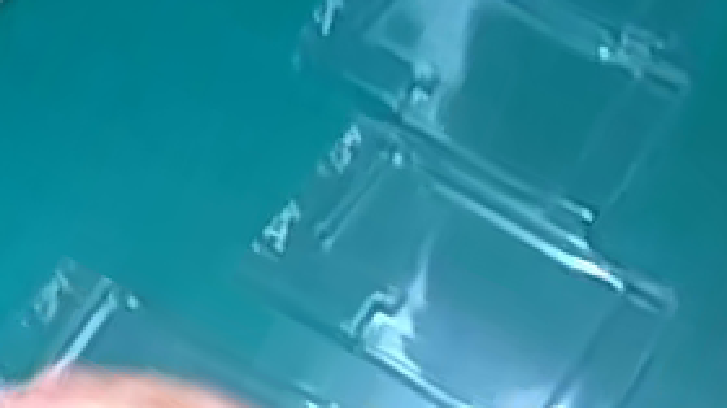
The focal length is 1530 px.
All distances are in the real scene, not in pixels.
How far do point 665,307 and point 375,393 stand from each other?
0.325 ft

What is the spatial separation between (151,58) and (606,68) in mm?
162

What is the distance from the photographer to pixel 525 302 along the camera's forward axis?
0.493 meters

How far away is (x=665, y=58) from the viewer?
1.790 feet

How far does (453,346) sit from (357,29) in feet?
0.411

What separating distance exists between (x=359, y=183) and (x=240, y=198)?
0.040 meters

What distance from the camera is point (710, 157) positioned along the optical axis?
0.524m

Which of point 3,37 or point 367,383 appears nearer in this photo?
point 367,383

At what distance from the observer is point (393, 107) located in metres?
0.527

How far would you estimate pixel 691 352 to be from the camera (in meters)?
0.487

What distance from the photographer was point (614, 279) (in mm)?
498

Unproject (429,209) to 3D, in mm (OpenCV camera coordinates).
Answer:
(22, 2, 507)

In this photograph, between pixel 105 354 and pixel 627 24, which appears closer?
pixel 105 354

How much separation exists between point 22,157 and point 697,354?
236mm

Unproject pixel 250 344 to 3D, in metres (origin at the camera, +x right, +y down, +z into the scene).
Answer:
(-0.036, 0.044, 0.482)

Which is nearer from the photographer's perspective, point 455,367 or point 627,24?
point 455,367

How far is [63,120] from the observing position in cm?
53.6

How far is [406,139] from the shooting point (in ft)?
1.708

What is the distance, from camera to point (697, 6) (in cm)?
55.8

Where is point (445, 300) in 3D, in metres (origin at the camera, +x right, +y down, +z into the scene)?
(0.026, 0.031, 0.491)

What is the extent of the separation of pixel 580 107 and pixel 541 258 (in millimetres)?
65
